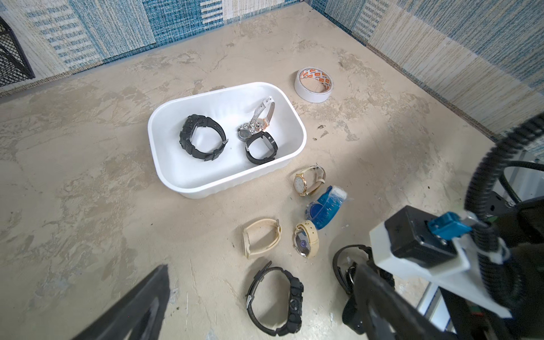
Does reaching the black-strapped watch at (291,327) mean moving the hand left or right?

right

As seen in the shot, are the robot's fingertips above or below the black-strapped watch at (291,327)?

above

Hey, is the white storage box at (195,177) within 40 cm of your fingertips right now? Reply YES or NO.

YES

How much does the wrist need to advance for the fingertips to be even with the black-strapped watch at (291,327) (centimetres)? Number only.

5.5

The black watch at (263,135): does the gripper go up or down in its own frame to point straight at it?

down

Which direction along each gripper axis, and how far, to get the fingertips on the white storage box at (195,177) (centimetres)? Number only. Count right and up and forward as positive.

(-11.6, -7.9, 22.2)

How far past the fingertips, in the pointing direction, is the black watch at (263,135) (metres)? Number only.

0.280

